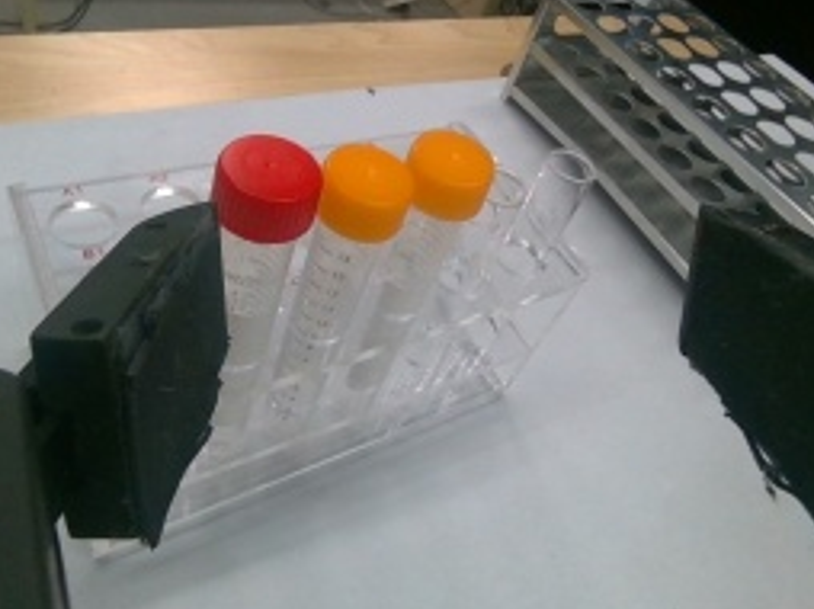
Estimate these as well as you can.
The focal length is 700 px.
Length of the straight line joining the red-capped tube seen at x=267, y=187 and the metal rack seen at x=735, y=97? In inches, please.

approximately 11.3 in

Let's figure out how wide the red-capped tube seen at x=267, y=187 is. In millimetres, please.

approximately 19 mm

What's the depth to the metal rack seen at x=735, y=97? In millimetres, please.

approximately 337 mm

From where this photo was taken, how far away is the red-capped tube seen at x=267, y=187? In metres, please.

approximately 0.131 m

